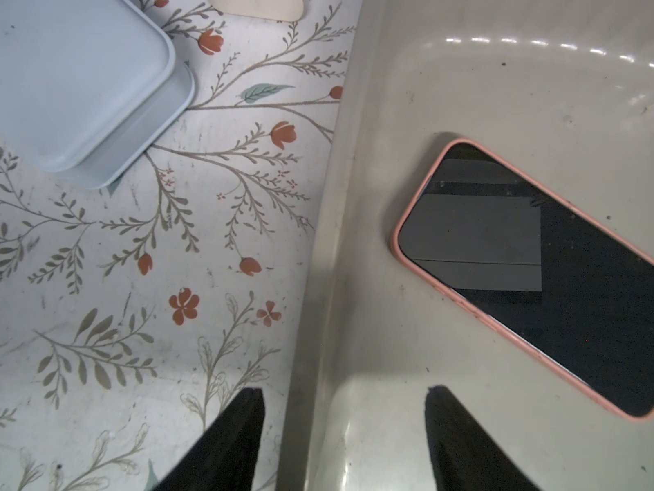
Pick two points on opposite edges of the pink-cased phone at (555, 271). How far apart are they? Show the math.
True span: about 7.1 cm
Edges: (508, 339), (593, 218)
Apparent span = sqrt((593 - 508)^2 + (339 - 218)^2) = 148 px
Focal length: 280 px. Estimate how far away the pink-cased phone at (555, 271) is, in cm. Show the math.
Depth = focal length * true span / apparent span = 280 * 7.1 / 148 = 13.4 cm
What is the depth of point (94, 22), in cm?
13.8
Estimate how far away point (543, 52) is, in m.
0.159
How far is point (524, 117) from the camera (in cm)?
15.3
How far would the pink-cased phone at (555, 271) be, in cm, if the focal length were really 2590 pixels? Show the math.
Depth = focal length * true span / apparent span = 2590 * 7.1 / 148 = 124.2 cm
